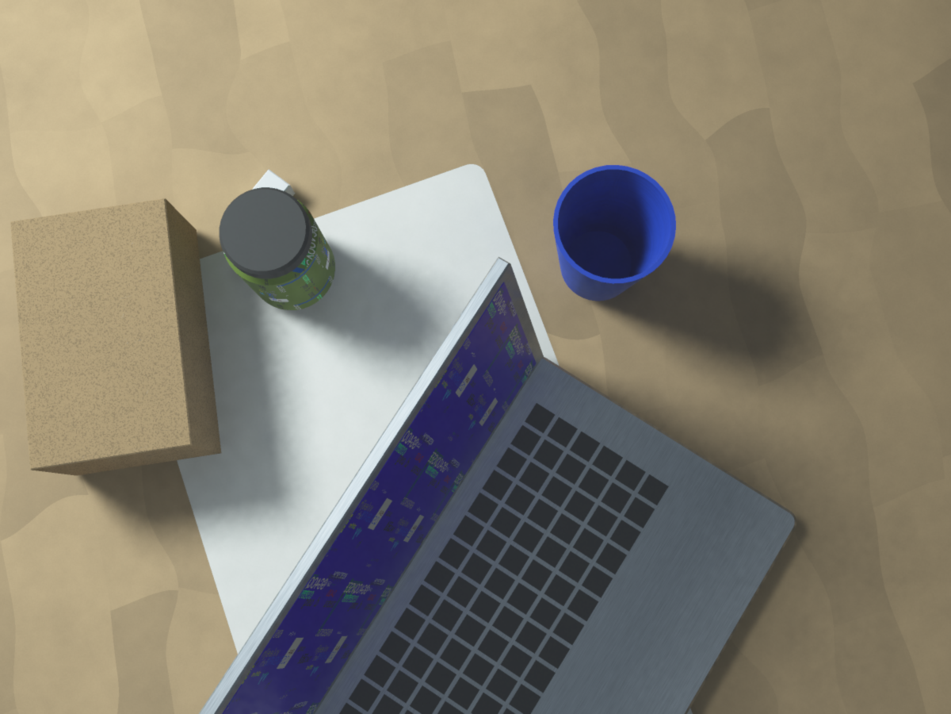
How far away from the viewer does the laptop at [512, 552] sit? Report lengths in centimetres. Somewhere near 72.1 cm.
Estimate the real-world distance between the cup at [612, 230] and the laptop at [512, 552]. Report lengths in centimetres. I get 24.7 cm.
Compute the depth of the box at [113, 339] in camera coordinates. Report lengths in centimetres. It's roughly 68.4 cm from the lens.
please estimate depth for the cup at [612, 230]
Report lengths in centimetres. Estimated at 76.2 cm.
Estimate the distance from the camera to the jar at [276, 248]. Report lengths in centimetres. I'd estimate 66.3 cm.
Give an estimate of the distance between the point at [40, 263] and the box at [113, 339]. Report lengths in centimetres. Around 7.4 cm.
